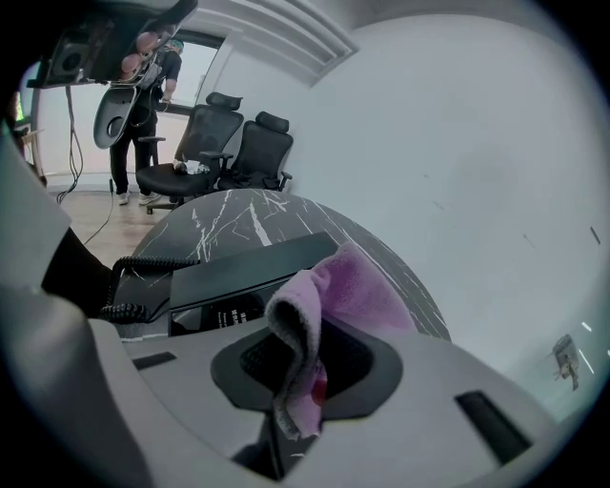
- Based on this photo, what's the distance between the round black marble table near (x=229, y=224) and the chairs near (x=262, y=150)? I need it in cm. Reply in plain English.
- The round black marble table near (x=229, y=224) and the chairs near (x=262, y=150) are 137.4 cm apart.
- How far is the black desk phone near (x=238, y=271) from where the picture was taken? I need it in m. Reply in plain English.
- Measured from the camera, the black desk phone near (x=238, y=271) is 0.135 m away.
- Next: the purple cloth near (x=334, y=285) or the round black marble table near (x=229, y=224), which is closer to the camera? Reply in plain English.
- Looking at the purple cloth near (x=334, y=285) and the round black marble table near (x=229, y=224), the camera sits closer to the purple cloth.
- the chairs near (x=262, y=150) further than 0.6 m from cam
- yes
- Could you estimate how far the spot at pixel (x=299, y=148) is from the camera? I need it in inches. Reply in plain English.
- The camera sees the spot at pixel (x=299, y=148) at a depth of 51.0 in.
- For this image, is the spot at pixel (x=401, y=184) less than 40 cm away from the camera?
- no
